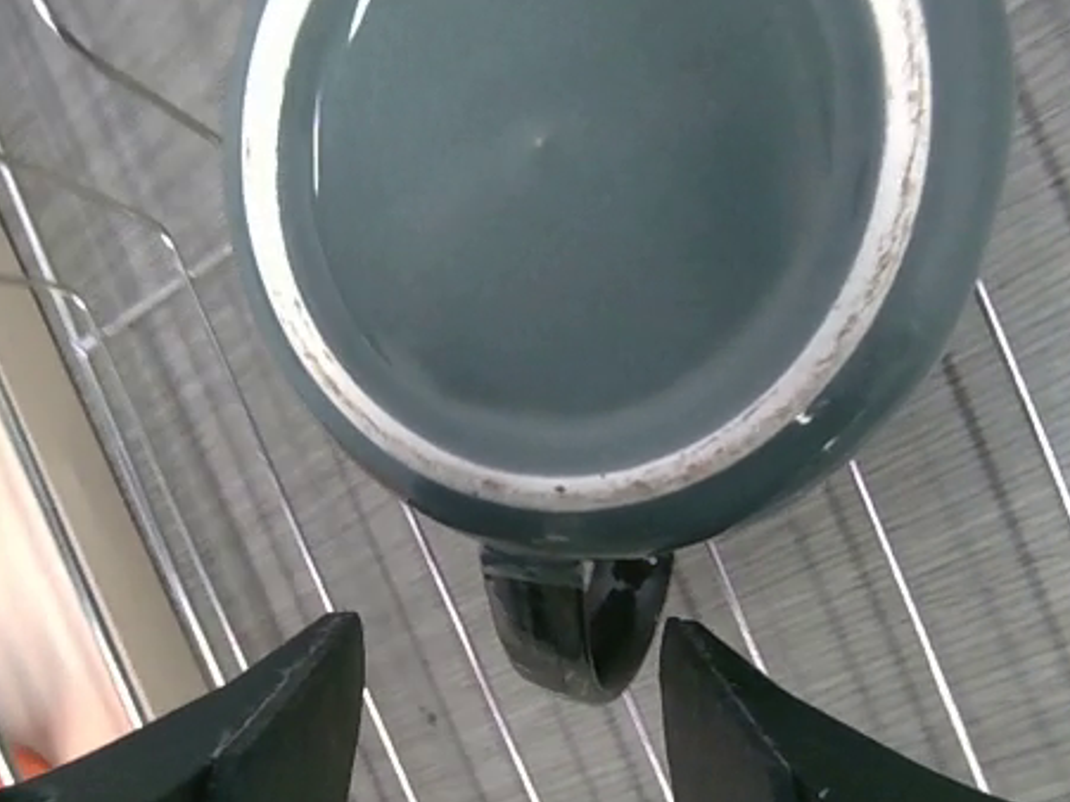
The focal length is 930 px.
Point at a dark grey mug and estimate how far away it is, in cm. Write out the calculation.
Position in the image: (608, 240)
Opposite edges: (266, 334), (947, 334)
Span in the image = 947 − 266 = 681 px
Physical span ≈ 7.2 cm
Depth = focal length × physical span / span in the image = 930 × 7.2 / 681 = 9.8 cm
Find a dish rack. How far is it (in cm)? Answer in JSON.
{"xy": [1026, 594], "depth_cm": 18.5}
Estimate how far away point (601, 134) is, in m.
0.092
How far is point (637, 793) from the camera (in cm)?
22.5
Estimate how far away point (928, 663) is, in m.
0.195
